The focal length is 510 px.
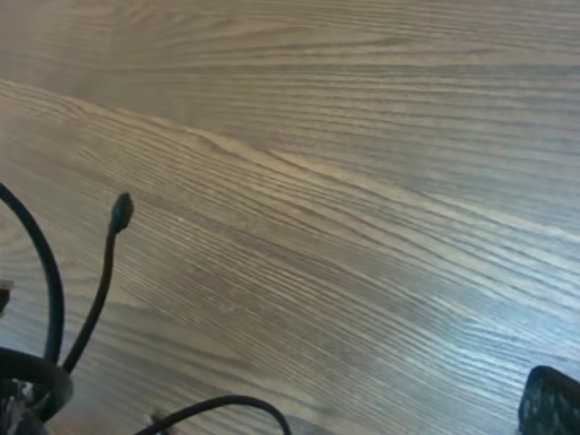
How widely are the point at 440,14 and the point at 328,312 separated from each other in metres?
0.250

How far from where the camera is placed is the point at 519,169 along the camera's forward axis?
345mm

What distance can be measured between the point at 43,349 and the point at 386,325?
0.333 meters

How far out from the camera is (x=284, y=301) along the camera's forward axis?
1.282 feet

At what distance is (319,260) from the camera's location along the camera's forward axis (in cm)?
38.9

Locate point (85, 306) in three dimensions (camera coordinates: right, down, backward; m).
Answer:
(-0.192, 0.084, -0.476)

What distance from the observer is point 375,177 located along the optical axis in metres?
0.389

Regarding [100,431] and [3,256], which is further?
[3,256]

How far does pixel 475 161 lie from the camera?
0.360m

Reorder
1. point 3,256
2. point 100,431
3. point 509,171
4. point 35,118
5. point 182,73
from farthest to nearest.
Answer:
point 35,118
point 3,256
point 182,73
point 100,431
point 509,171

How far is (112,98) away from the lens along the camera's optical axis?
0.552 metres

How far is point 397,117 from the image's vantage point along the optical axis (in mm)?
396

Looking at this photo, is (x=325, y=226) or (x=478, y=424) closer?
(x=478, y=424)

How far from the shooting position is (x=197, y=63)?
1.672ft

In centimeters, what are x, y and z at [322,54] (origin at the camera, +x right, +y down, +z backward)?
(2.8, -14.3, -44.5)

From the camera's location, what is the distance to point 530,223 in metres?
0.333

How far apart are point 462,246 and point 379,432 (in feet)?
0.437

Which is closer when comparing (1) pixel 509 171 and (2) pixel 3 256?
(1) pixel 509 171

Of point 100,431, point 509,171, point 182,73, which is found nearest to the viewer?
point 509,171

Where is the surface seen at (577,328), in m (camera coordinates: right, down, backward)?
(0.168, 0.065, -0.305)

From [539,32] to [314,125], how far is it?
7.04 inches

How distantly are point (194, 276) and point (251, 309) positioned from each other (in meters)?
0.064

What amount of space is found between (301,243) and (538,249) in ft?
0.538
